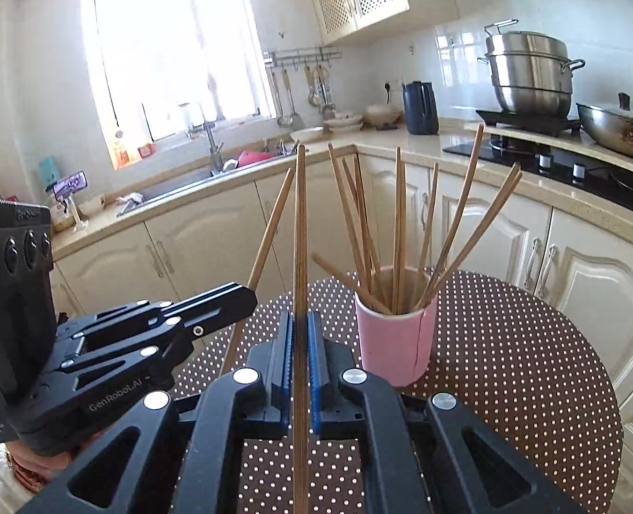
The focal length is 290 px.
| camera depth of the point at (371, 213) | 1.21 meters |
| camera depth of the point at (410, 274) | 0.29 meters |
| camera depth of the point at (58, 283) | 0.78 meters |
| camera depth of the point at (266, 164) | 1.02 meters |
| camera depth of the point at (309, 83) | 1.43 meters |
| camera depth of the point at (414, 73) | 1.28 meters |
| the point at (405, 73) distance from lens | 1.34 meters |
